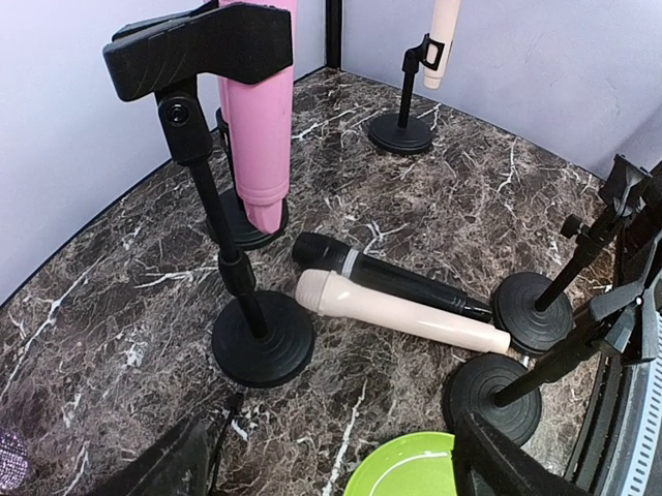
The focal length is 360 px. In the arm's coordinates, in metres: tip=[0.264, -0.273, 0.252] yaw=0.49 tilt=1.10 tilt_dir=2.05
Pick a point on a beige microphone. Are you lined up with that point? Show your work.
Beige microphone: pixel (325, 293)
Spot straight below the gripper: (328, 476)
Offset right in the picture ≈ -0.001 m
Offset up in the picture ≈ 0.170 m
Picture right, in the arm's axes = (cos(yaw), sin(yaw)) = (cos(0.49), sin(0.49)) = (0.882, 0.471)
Picture up, in the arm's axes = (-sin(yaw), cos(yaw)) = (-0.471, 0.882)
Move = offset right × picture right + offset up × picture up = -0.001 × (0.882, 0.471) + 0.170 × (-0.471, 0.882) = (-0.081, 0.149) m
Target = tip + move = (0.264, -0.273) + (-0.081, 0.149) = (0.183, -0.124) m
Length of the move = √((-0.081)² + 0.149²) = 0.170 m
Lined up (within 0.02 m)? 0.170 ≥ 0.02, so no
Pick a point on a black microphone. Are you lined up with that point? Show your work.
Black microphone: pixel (321, 252)
Spot straight below the gripper: (328, 476)
Offset right in the picture ≈ -0.004 m
Offset up in the picture ≈ 0.226 m
Picture right, in the arm's axes = (cos(yaw), sin(yaw)) = (cos(0.49), sin(0.49)) = (0.882, 0.471)
Picture up, in the arm's axes = (-sin(yaw), cos(yaw)) = (-0.471, 0.882)
Move = offset right × picture right + offset up × picture up = -0.004 × (0.882, 0.471) + 0.226 × (-0.471, 0.882) = (-0.110, 0.197) m
Target = tip + move = (0.264, -0.273) + (-0.110, 0.197) = (0.154, -0.076) m
Length of the move = √((-0.110)² + 0.197²) = 0.226 m
Lined up (within 0.02 m)? 0.226 ≥ 0.02, so no
